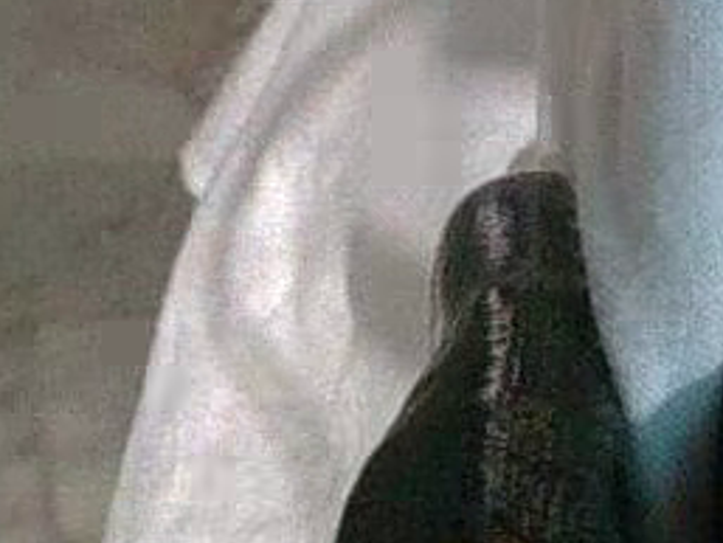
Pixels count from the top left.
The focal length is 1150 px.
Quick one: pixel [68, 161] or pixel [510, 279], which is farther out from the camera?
Pixel [68, 161].
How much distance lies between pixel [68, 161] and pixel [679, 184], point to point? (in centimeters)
82 centimetres.
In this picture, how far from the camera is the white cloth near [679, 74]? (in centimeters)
6 centimetres.
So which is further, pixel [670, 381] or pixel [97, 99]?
Pixel [97, 99].
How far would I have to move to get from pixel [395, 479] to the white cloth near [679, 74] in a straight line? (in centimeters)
3 centimetres.
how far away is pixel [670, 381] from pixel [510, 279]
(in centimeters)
1 centimetre.
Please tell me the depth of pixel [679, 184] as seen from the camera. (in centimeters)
6 centimetres.
